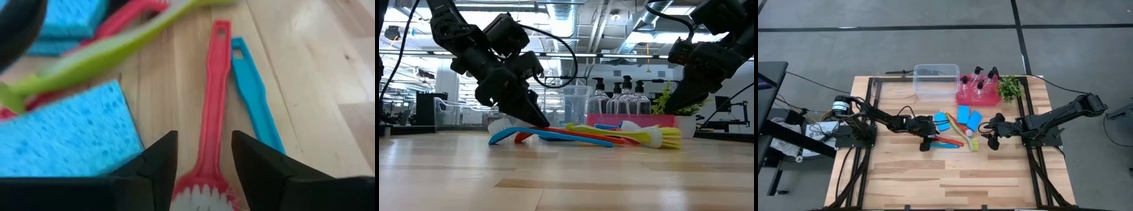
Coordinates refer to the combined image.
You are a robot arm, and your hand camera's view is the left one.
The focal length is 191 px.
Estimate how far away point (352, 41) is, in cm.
18.9
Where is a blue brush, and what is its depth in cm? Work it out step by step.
Position in the image: (252, 96)
Edges: (242, 101), (265, 93)
Size in pixels = √((265 − 242)² + (101 − 93)²) = 24 px
Actual size ≈ 2.0 cm
Distance from the camera = focal length × actual size ÷ size in pixels = 191 × 2.0 ÷ 24 = 15.9 cm
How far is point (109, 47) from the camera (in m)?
0.157
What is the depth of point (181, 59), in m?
0.177
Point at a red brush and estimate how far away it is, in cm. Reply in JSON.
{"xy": [212, 100], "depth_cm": 14.5}
